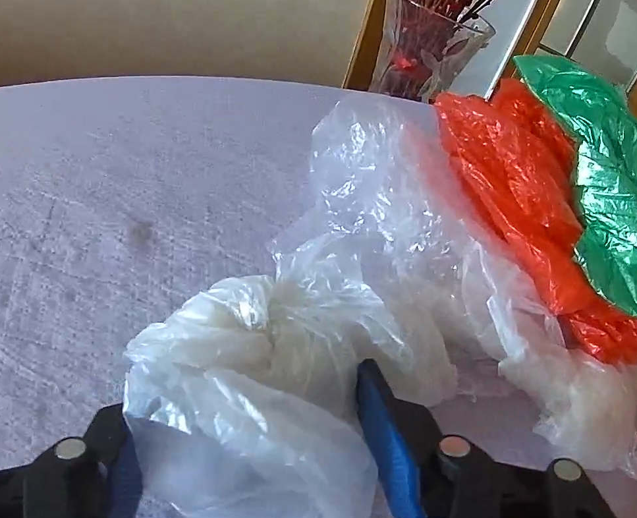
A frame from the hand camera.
The spot at pixel (395, 221) is how far from the camera? -> About 132 mm.
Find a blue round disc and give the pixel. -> No blue round disc visible.
What depth would a depth sensor at the camera report for the spot at pixel (101, 45)? -> About 618 mm.
